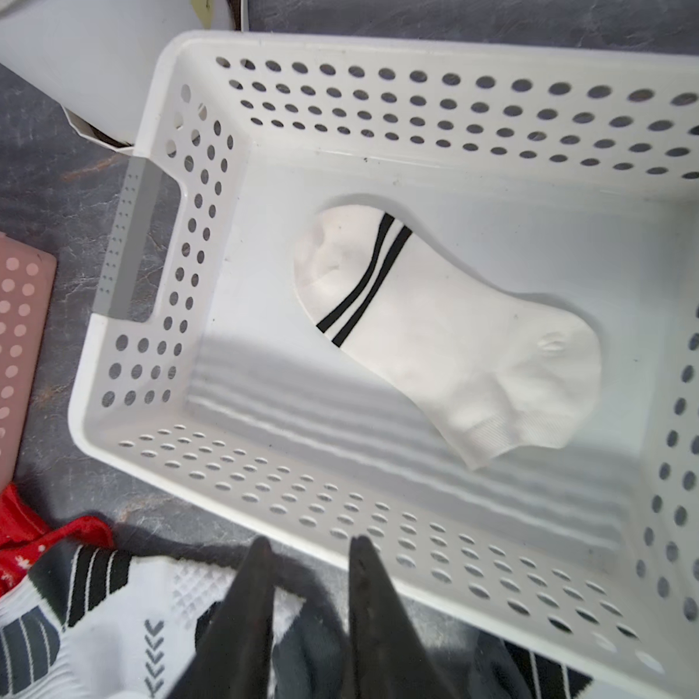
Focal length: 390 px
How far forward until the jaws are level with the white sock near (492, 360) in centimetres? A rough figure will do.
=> Still 13 cm.
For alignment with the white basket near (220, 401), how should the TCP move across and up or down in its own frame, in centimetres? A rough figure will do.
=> It's 6 cm left and 7 cm down in the gripper's frame.
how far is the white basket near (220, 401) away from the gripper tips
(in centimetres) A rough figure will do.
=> Roughly 18 cm.
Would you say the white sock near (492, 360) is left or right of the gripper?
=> Should be right.
